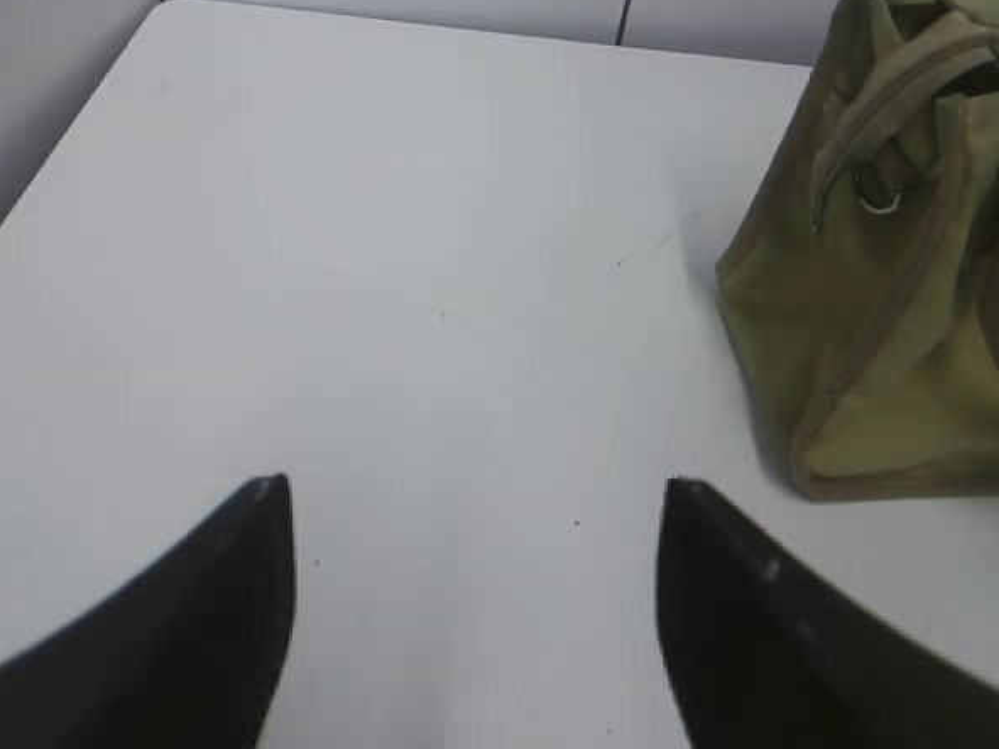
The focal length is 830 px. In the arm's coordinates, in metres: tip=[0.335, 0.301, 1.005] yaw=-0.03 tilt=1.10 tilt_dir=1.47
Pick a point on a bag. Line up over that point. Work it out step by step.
Bag: pixel (881, 276)
Where the gripper would land: below the image
Offset right in the image ≈ 0.207 m
Offset up in the image ≈ 0.216 m
Image right, in the arm's axes = (cos(yaw), sin(yaw)) = (cos(-0.03), sin(-0.03)) = (1.000, -0.030)
Image up, in the arm's axes = (-sin(yaw), cos(yaw)) = (0.030, 1.000)
Move = offset right × image right + offset up × image up = 0.207 × (1.000, -0.030) + 0.216 × (0.030, 1.000) = (0.213, 0.210) m
Target = tip + move = (0.335, 0.301) + (0.213, 0.210) = (0.548, 0.511) m
Distance to move = √(0.213² + 0.210²) = 0.299 m
Lined up to begin with (within 0.02 m)? 0.299 ≥ 0.02, so no
